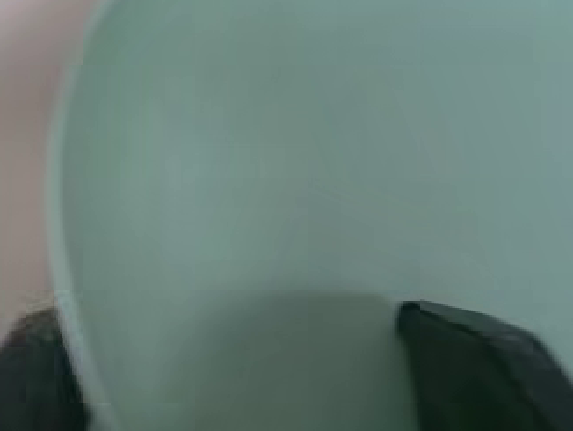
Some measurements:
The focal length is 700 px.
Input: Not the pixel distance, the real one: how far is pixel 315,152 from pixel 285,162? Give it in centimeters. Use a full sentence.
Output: From pixel 315,152 to pixel 285,162 it is 0.6 cm.
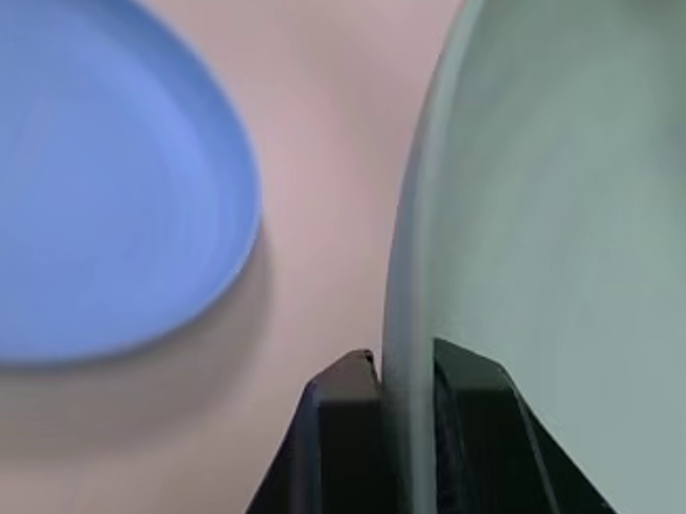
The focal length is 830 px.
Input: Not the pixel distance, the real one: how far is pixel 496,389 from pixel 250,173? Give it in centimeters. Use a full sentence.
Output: From pixel 496,389 to pixel 250,173 it is 23.0 cm.
